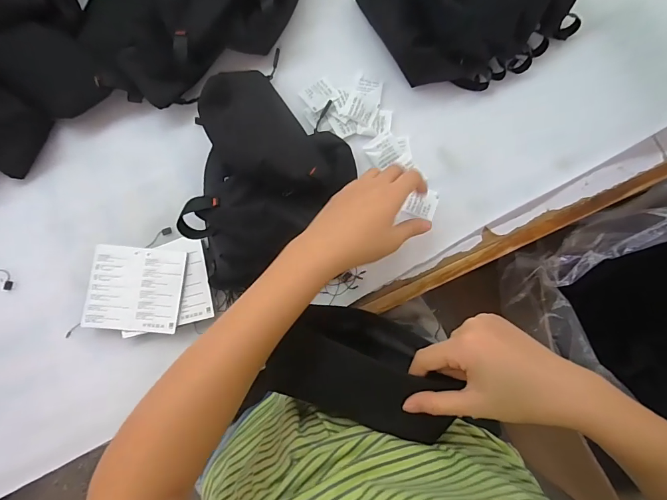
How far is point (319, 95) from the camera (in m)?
0.46
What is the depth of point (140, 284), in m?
0.41
